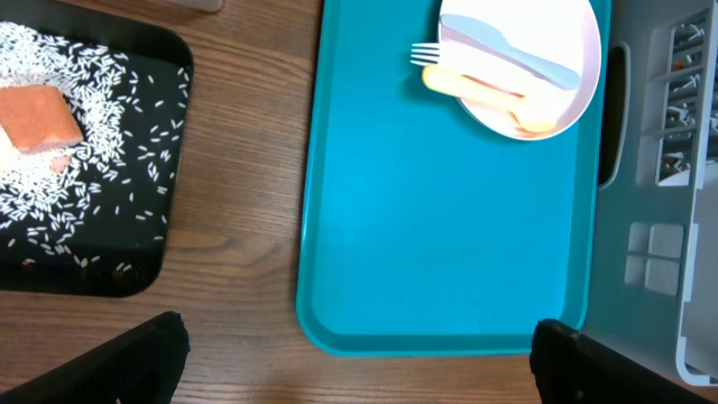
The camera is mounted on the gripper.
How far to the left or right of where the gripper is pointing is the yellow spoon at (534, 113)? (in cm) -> Right 17.6 centimetres
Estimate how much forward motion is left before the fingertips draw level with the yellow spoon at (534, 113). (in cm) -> 29.9 centimetres
